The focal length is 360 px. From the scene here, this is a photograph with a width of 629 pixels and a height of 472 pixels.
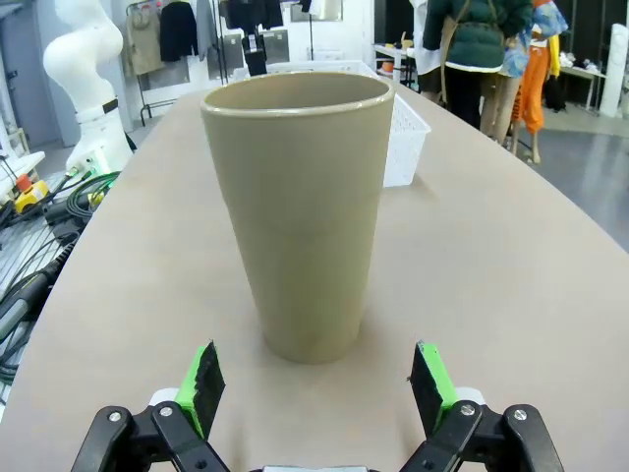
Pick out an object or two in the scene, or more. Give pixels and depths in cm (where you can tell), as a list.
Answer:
- basket [403, 129]
- cup [300, 206]: 14.0 cm

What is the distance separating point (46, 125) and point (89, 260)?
447.4 cm

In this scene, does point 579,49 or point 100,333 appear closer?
point 100,333

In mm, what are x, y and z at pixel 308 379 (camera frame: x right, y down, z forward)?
(-5, 80, 212)

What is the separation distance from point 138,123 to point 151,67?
65.1 cm

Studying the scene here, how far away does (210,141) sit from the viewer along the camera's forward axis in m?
0.14

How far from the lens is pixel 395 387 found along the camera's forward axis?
204 millimetres

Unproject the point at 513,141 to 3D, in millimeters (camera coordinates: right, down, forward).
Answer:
(1592, -868, 2494)

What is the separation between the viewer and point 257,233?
0.15m

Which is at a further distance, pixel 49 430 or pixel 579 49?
pixel 579 49

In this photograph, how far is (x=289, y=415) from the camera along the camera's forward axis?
19.2 cm

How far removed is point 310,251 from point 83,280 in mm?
256

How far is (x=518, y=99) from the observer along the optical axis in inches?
86.44

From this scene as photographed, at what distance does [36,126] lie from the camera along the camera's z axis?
323.4 cm

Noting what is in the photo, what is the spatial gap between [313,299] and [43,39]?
429.6cm

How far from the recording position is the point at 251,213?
148 mm

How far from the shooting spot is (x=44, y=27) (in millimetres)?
2405

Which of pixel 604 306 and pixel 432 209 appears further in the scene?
pixel 432 209
